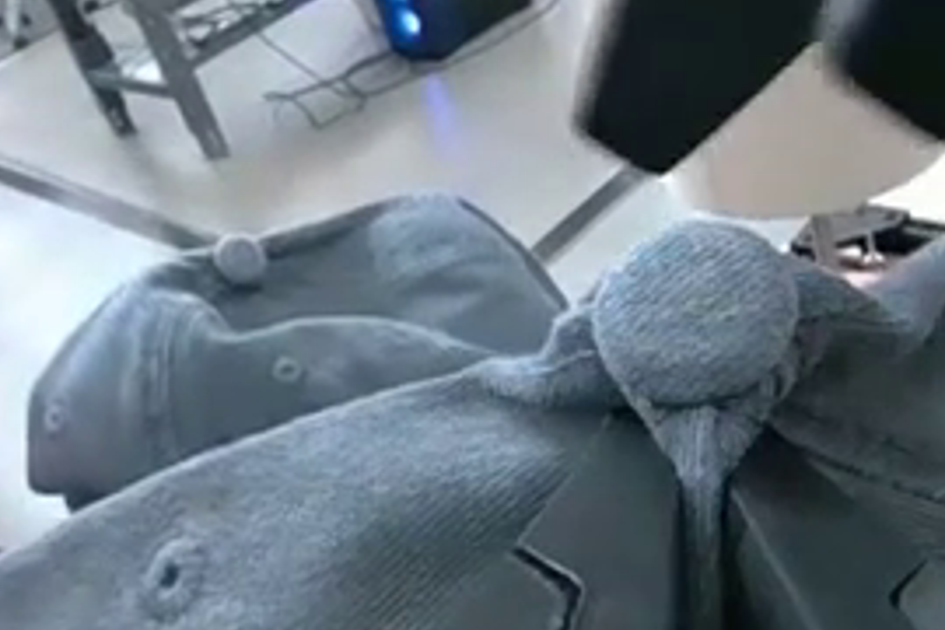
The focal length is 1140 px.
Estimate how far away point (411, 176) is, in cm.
302.2
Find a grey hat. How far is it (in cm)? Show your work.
Pixel: (344, 309)
Opposite edges: (31, 414), (520, 245)
Size in pixels = √((520 - 31)² + (414 - 245)²) = 517 px
Real size ≈ 14.6 cm
Depth = focal length · real size / size in pixels = 1140 · 14.6 / 517 = 32.2 cm
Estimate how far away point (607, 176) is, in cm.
276.4
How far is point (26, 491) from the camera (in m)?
2.31
